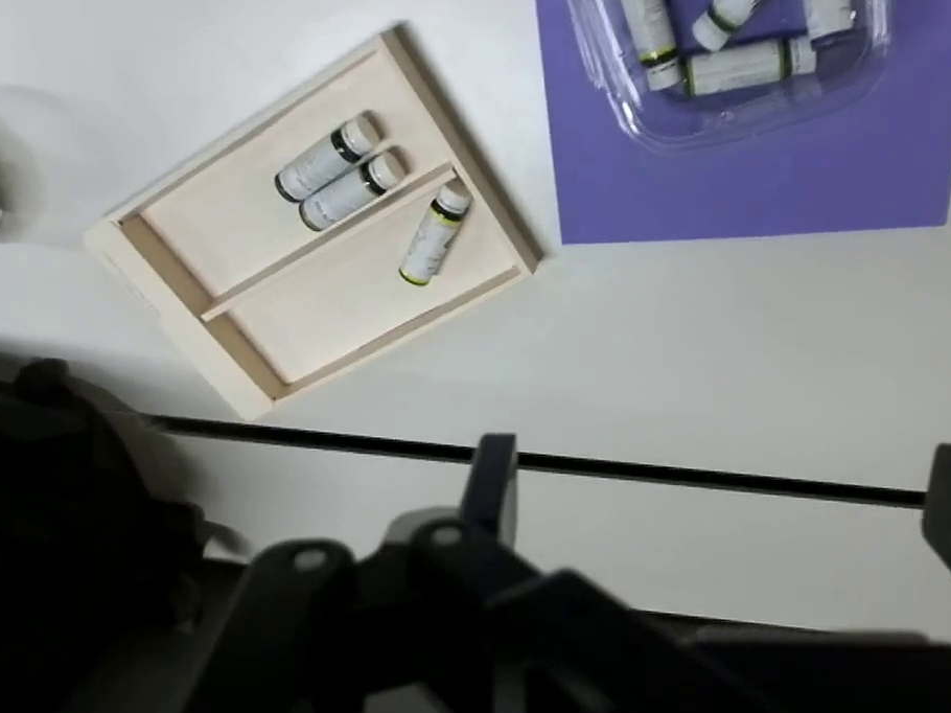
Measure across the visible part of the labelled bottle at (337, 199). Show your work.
Real size ≈ 8.3 cm
Edges: (302, 221), (400, 162)
Apparent size = √((400 - 302)² + (221 - 162)²) = 114 px
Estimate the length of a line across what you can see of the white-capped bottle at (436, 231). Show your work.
Real size ≈ 8.1 cm
Edges: (411, 283), (461, 182)
Apparent size = √((461 - 411)² + (283 - 182)²) = 113 px
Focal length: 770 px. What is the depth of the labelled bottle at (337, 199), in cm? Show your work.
Depth = focal length × real size / apparent size = 770 × 8.3 / 114 = 56.1 cm
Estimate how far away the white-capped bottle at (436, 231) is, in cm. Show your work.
Depth = focal length × real size / apparent size = 770 × 8.1 / 113 = 55.2 cm
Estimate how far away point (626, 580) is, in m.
0.72
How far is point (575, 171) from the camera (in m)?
0.52
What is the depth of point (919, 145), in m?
0.49
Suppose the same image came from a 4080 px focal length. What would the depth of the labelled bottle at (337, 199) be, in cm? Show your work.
Depth = focal length × real size / apparent size = 4080 × 8.3 / 114 = 297.1 cm
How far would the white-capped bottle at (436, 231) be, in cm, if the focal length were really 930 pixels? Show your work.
Depth = focal length × real size / apparent size = 930 × 8.1 / 113 = 66.7 cm
